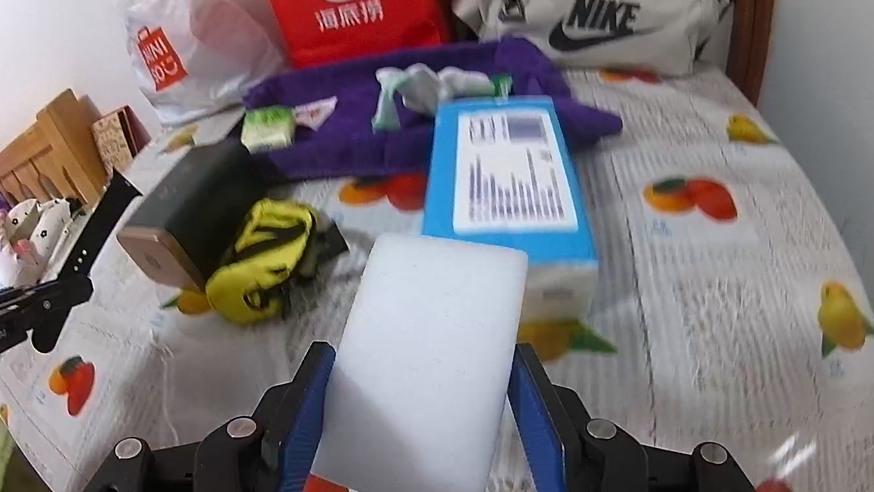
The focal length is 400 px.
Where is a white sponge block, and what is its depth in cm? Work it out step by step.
Position in the image: (426, 373)
Edges: (336, 354), (507, 388)
Apparent size = sqrt((507 - 336)^2 + (388 - 354)^2) = 174 px
Actual size ≈ 4.9 cm
Depth = focal length * actual size / apparent size = 400 * 4.9 / 174 = 11.3 cm
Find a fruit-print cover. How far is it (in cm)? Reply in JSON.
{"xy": [736, 275], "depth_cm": 20.6}
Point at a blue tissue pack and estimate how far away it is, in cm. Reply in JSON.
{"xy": [503, 191], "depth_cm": 21.2}
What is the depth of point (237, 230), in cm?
31.6
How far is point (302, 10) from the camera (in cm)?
45.4
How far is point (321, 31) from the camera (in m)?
0.476
